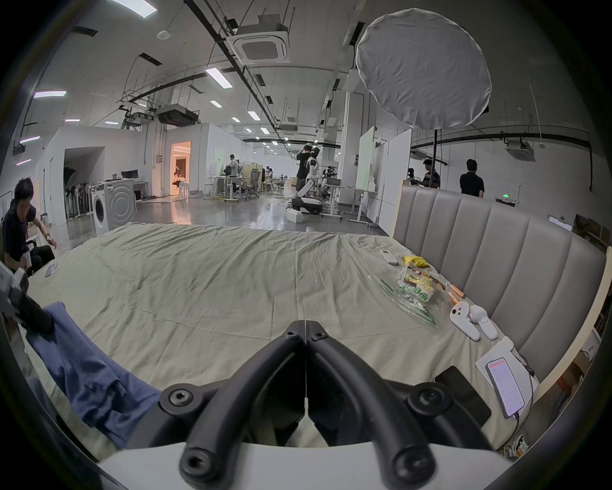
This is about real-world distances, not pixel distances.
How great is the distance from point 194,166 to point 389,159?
676.8 cm

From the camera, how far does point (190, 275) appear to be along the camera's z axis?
0.497m

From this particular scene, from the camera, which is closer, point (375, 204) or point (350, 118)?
point (375, 204)

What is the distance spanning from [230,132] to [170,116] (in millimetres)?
2800

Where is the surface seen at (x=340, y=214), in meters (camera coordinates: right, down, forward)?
(0.859, -0.774, 4.466)

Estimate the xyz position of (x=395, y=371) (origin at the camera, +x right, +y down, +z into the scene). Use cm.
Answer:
(17.0, 23.9, 26.1)

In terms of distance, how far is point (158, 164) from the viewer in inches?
205.13

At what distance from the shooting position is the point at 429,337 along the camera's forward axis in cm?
33.2

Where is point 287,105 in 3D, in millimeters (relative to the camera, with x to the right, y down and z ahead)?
(-760, -5834, 6103)

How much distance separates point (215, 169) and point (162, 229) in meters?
6.877

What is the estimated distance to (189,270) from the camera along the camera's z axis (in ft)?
1.709

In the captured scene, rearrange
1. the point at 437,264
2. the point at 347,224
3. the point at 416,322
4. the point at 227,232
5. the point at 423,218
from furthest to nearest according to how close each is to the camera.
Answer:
the point at 347,224, the point at 227,232, the point at 423,218, the point at 437,264, the point at 416,322

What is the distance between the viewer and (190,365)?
0.759 feet

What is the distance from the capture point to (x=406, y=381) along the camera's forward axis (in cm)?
23.6

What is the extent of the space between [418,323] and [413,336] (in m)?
0.055

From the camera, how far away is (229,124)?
6.280 m

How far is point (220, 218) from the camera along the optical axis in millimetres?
3342

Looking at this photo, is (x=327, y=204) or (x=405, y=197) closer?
(x=405, y=197)

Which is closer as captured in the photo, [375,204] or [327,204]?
[375,204]

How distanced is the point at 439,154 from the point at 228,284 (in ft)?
30.844

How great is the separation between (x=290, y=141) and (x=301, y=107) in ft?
5.387

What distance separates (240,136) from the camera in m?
6.623

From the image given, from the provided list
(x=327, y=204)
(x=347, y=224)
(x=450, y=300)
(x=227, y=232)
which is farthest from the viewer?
(x=327, y=204)
